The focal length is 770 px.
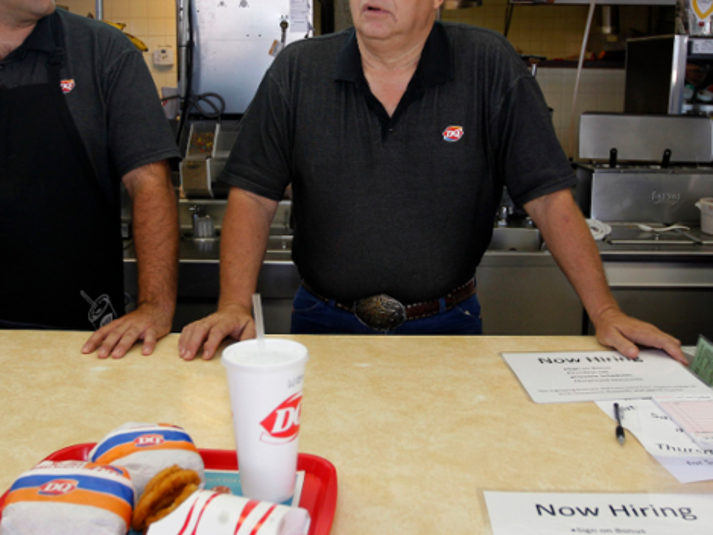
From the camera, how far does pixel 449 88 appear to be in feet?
6.07

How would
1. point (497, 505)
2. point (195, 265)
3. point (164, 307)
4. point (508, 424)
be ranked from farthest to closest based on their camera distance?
point (195, 265) → point (164, 307) → point (508, 424) → point (497, 505)

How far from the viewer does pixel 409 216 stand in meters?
1.84

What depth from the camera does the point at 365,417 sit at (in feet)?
3.85

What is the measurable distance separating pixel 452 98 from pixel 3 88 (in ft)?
3.56

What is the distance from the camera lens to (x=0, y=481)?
3.07ft

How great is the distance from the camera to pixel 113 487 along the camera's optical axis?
0.77 m

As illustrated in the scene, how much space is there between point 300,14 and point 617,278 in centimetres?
171

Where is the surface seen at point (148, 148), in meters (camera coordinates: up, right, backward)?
(0.29, -0.51, -1.82)

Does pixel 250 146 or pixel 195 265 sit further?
pixel 195 265

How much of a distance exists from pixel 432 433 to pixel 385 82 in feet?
3.34

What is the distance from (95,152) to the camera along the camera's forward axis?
1.85 metres

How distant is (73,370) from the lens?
1.33 meters

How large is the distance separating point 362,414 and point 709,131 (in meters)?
2.99

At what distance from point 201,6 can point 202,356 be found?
2.29 metres

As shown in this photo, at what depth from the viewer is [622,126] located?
358 centimetres

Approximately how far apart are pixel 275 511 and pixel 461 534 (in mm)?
231

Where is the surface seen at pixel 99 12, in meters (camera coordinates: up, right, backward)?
(1.26, -1.27, -3.64)

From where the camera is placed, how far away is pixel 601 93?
7008mm

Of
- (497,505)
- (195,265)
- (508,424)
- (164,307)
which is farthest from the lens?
(195,265)

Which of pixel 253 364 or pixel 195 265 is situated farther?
pixel 195 265

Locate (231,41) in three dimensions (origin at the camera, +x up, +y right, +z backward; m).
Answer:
(1.00, -0.55, -3.30)

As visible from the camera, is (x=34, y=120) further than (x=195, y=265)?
No
